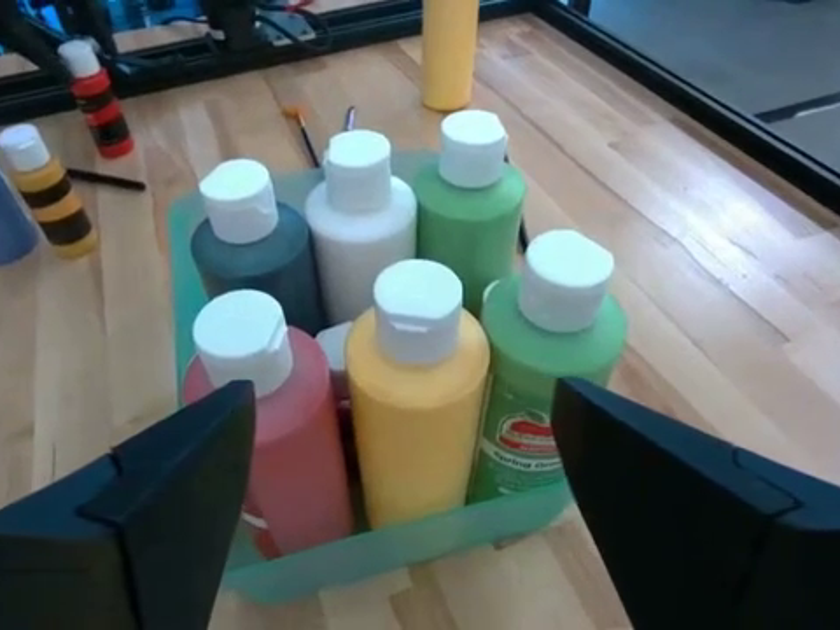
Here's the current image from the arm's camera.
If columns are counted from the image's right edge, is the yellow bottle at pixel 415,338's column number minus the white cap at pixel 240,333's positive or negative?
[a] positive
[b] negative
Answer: [b] negative
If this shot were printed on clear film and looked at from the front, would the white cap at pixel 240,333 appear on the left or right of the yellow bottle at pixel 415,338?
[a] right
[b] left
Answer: [b] left
